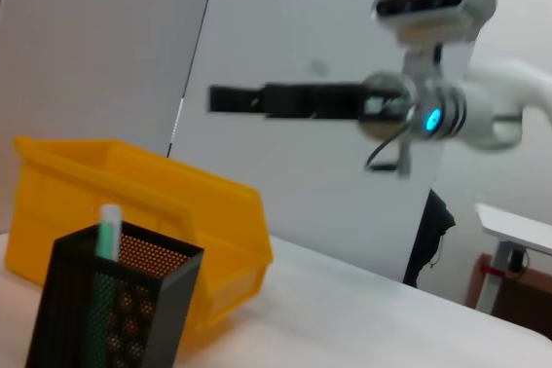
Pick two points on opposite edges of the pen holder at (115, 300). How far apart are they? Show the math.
Actual size ≈ 9.3 cm
Edge pixels: (45, 281), (186, 314)
Size in pixels = sqrt((186 - 45)^2 + (314 - 281)^2) = 145 px
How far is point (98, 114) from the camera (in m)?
0.735
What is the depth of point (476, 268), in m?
2.524
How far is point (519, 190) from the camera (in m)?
2.518
